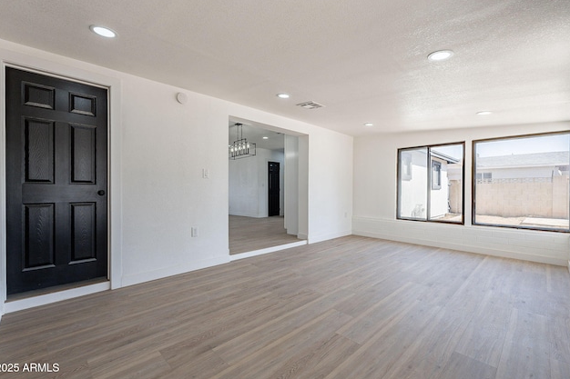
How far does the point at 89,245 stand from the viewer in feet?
9.34

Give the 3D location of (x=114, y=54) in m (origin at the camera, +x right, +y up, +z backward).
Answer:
(-1.65, 1.30, -2.57)

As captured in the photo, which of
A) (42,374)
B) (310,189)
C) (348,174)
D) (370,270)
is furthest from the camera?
(348,174)

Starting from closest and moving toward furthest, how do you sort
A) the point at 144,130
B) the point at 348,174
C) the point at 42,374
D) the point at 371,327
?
the point at 42,374, the point at 371,327, the point at 144,130, the point at 348,174

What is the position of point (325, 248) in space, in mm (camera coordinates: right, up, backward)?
(766, -1121, -5008)

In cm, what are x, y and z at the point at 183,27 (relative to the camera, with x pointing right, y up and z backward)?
(-80, 127, -209)

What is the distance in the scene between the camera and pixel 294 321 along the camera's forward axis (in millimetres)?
2302

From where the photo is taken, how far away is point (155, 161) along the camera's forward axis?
3.24 m

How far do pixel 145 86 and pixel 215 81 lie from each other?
0.83m

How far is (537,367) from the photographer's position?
5.68 ft

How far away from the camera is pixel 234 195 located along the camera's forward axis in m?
11.0

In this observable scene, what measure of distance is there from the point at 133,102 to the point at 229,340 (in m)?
2.75

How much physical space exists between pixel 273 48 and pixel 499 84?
2637mm

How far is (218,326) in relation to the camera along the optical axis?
2197 mm

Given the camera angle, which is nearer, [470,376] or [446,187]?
[470,376]

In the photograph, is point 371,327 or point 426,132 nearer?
point 371,327

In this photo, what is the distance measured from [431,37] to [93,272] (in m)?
3.96

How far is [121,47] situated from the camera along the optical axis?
2.43m

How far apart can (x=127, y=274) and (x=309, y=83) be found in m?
3.07

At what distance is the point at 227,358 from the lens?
1.79 m

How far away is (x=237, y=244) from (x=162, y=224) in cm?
201

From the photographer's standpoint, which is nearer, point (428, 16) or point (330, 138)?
point (428, 16)

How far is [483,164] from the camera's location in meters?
5.03
